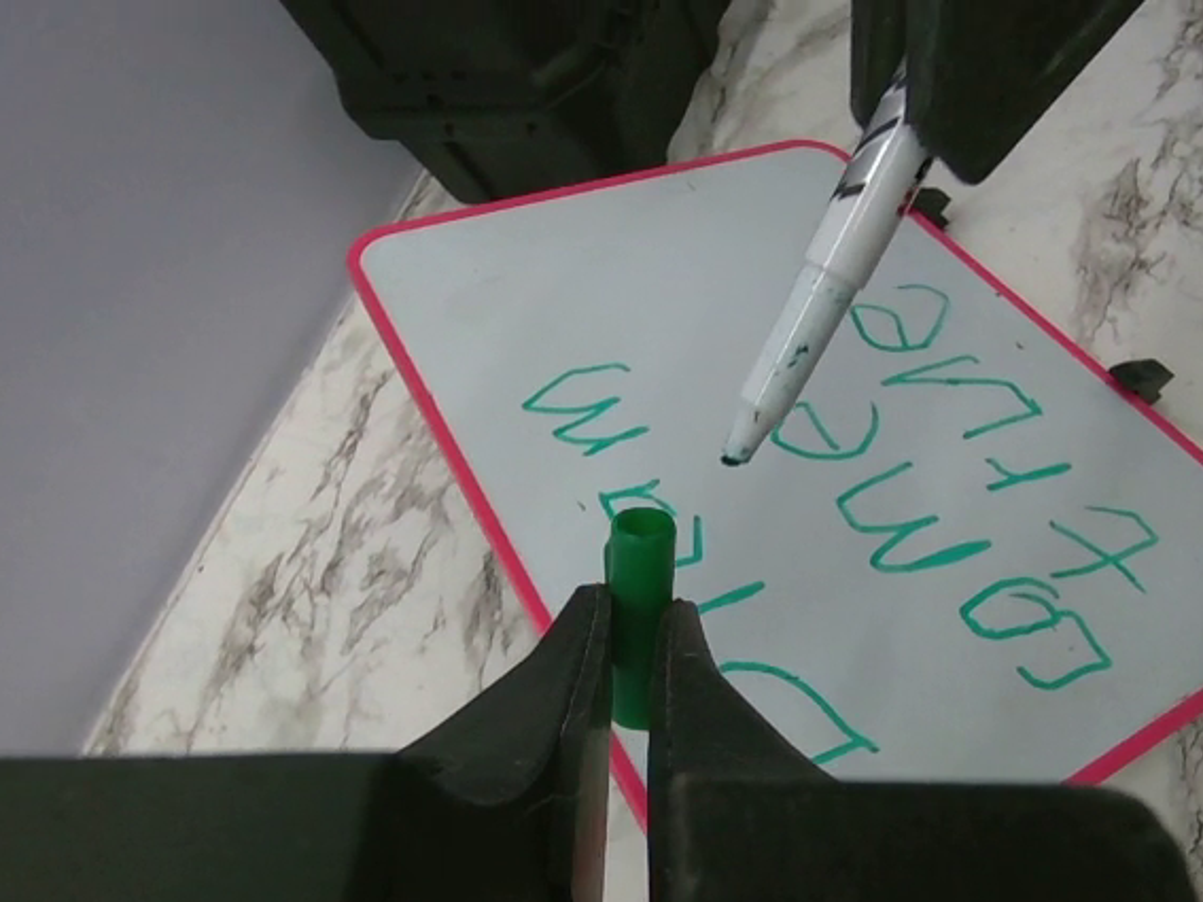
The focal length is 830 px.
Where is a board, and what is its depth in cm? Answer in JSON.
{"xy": [972, 571], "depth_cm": 29.6}
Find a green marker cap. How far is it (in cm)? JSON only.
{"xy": [639, 552], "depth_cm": 13.6}
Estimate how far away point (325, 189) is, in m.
0.61
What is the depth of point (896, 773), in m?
0.25
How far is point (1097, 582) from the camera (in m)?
0.30
